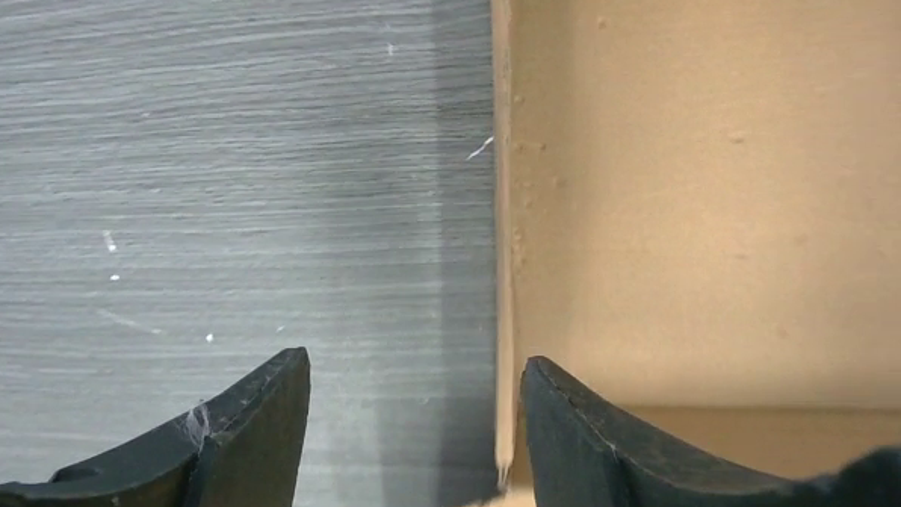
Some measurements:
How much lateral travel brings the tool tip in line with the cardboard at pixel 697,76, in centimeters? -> 11.0 centimeters right.
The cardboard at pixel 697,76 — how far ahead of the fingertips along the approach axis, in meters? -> 0.127 meters.
